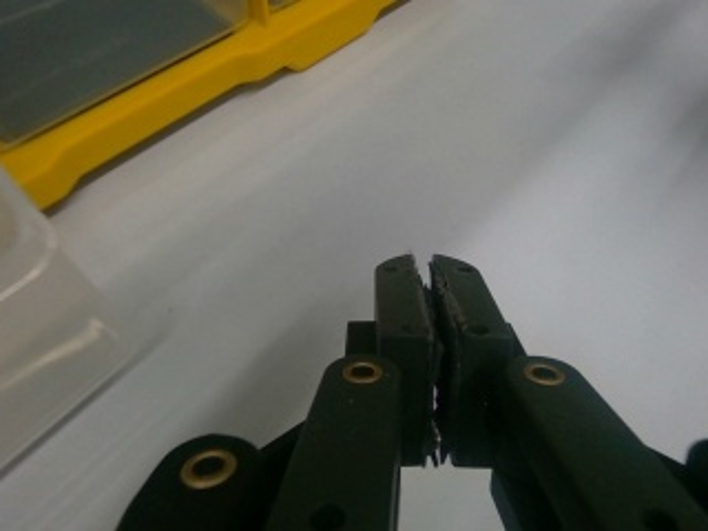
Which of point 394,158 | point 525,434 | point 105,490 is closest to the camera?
point 525,434

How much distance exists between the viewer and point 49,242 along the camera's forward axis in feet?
0.59

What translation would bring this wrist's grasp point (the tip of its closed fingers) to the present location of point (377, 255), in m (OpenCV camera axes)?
(-0.007, -0.011, 0.072)

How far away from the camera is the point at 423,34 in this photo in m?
0.26

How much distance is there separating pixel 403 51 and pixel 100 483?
0.23 meters

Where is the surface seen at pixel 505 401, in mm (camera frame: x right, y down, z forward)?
(22, 20, 70)

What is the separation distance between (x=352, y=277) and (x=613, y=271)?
4.08 inches

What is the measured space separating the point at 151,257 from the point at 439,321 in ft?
0.42

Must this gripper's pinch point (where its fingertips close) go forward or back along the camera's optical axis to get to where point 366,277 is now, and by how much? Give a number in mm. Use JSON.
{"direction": "forward", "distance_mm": 67}

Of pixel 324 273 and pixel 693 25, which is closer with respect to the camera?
pixel 324 273

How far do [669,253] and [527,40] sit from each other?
0.460 ft

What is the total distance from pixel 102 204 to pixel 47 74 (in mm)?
49

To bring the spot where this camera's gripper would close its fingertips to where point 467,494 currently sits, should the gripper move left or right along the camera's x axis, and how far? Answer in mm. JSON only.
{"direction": "right", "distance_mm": 18}

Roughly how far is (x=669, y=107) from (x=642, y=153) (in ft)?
0.13

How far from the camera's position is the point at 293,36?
0.21 metres

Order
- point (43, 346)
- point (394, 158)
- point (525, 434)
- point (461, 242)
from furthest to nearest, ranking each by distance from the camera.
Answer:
1. point (394, 158)
2. point (461, 242)
3. point (43, 346)
4. point (525, 434)

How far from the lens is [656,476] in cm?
5.0

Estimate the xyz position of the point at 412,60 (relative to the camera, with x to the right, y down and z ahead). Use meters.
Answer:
(0.030, -0.105, 0.244)

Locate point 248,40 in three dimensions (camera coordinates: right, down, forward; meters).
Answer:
(-0.045, -0.096, 0.208)

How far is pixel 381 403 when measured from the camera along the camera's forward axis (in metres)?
0.07

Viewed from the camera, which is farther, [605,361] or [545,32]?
[545,32]

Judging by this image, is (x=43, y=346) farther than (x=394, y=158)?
No

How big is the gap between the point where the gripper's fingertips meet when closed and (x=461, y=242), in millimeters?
83

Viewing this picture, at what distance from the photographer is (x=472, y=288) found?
3.59 inches

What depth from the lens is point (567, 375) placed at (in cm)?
7.0

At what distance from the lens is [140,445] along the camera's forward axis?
148 mm

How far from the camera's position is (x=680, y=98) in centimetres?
23.8
